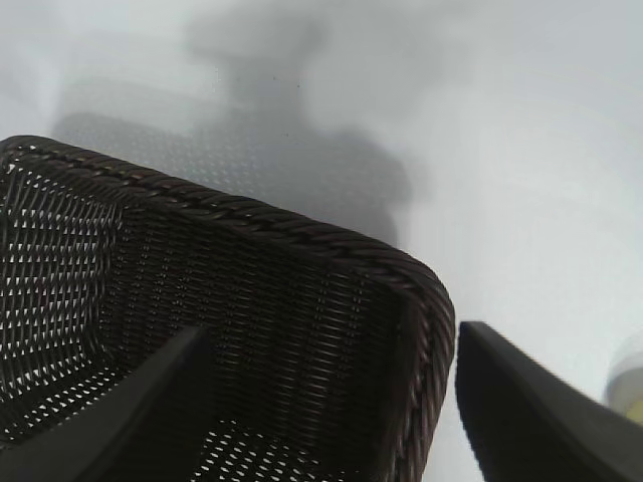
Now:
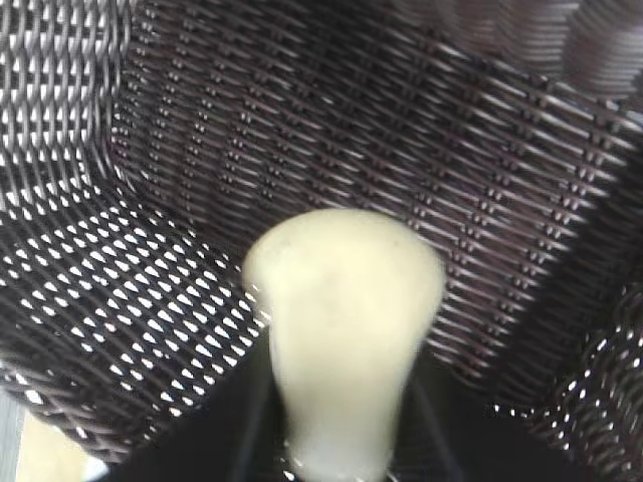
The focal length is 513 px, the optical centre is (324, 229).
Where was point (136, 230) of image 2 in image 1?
[114, 384]
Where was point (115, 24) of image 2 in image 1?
[101, 259]
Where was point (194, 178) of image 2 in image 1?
[151, 344]
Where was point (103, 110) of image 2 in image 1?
[94, 310]
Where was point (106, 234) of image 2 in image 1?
[96, 388]
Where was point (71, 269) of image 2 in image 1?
[73, 412]
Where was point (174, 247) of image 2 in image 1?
hidden
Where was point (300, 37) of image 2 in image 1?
[206, 254]
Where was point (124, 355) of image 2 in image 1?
hidden
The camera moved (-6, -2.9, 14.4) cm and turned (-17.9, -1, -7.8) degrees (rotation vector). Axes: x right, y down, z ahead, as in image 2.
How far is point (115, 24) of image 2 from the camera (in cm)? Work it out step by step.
Same point in image 1: (101, 259)
Lens distortion: small
Corrected for the turn = (101, 259) rotated by (17.9, 1, 7.8) degrees = (112, 65)
Disparity in y = 65 - 24 = 41 px
Pixels from centre = 65 - 229 = -164 px
Depth = (focal length * move down - pixels from centre * move ahead) / disparity = (513 * (-2.9) - (-164) * 14.4) / 41 = (-1487.7 - (-2361.6)) / 41 = 873.9 / 41 = 21.3 cm
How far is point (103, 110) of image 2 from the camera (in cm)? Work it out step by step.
Same point in image 1: (94, 310)
Lens distortion: small
Corrected for the turn = (94, 310) rotated by (17.9, 1, 7.8) degrees = (105, 117)
Disparity in y = 117 - 110 = 7 px, too small to triangulate
Depth ~ 23.5 cm
